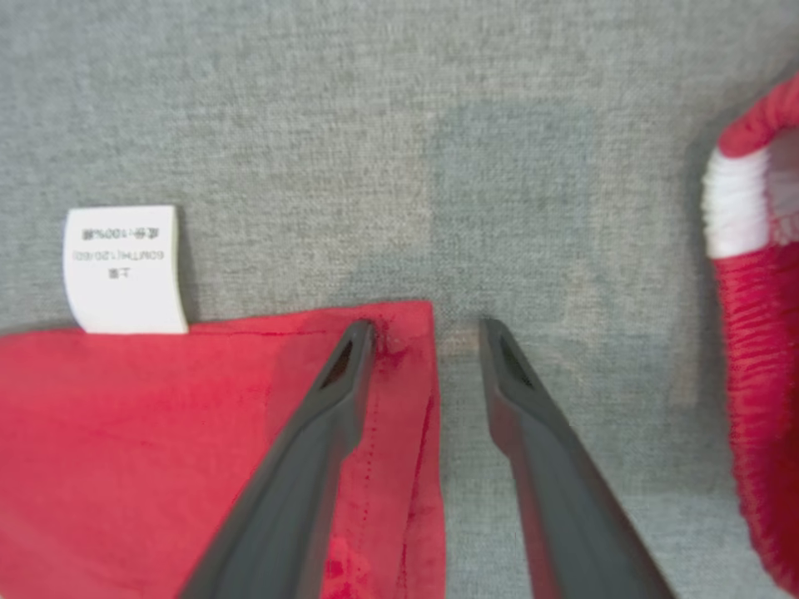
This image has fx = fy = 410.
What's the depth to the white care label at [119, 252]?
9.7 cm
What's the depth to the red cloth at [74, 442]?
11.6 cm
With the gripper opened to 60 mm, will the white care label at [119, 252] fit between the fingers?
yes
